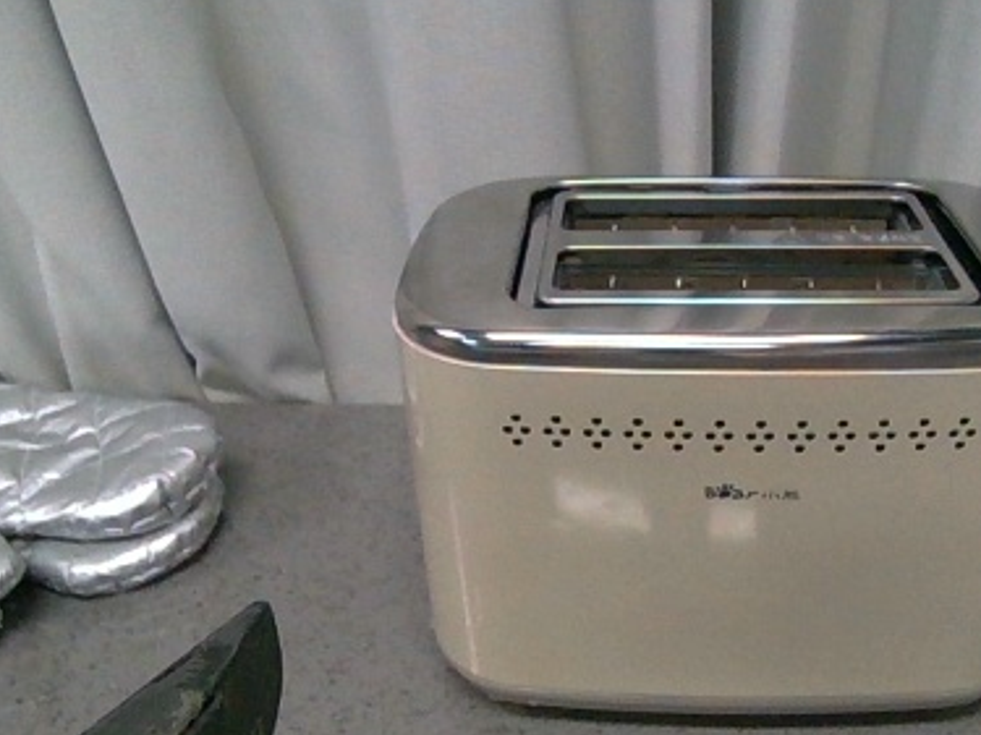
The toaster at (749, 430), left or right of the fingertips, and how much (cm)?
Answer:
4 to the right
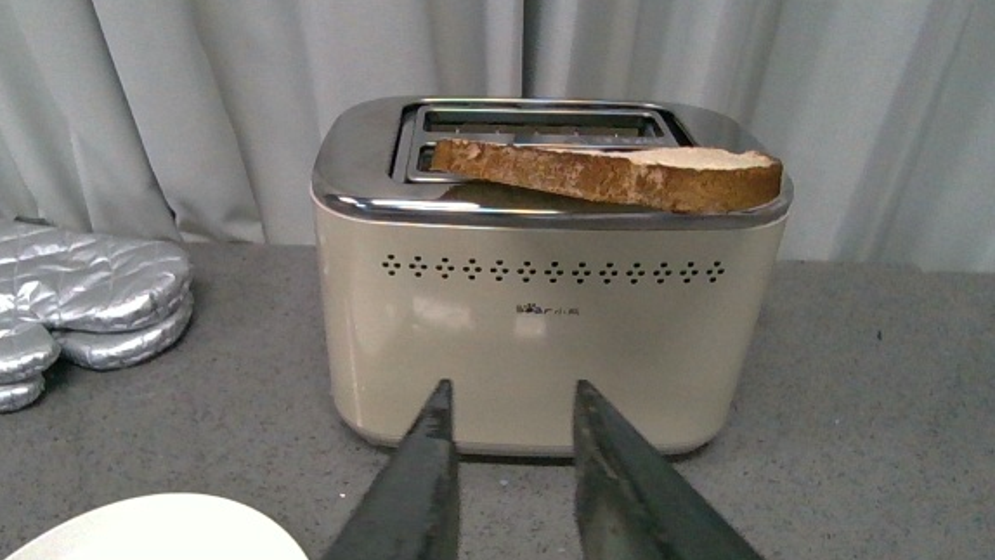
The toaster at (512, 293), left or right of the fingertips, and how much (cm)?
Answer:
3 to the right
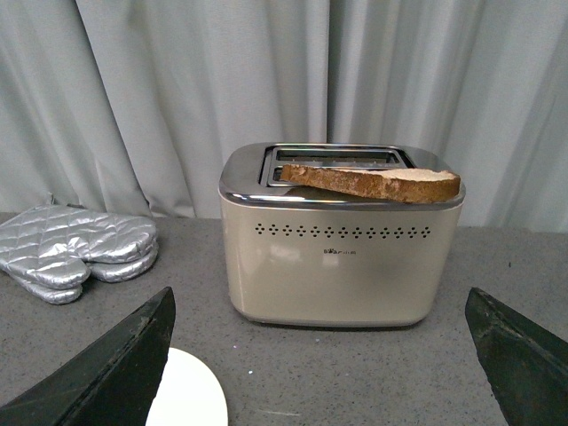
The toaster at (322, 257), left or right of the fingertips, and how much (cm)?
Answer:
3 to the right
